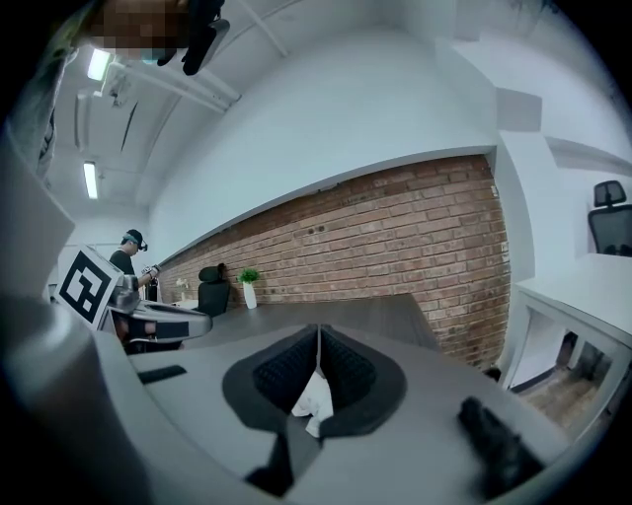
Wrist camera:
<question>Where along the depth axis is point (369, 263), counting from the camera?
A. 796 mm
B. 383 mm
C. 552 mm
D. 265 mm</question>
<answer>A.</answer>
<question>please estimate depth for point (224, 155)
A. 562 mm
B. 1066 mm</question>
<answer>B.</answer>
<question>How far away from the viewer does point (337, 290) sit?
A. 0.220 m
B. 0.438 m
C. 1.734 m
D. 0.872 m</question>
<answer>D.</answer>
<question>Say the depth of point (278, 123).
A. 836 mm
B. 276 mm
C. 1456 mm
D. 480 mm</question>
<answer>A.</answer>
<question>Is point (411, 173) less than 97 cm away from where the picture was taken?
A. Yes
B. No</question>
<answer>A.</answer>
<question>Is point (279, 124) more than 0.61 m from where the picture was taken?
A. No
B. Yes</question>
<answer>B.</answer>
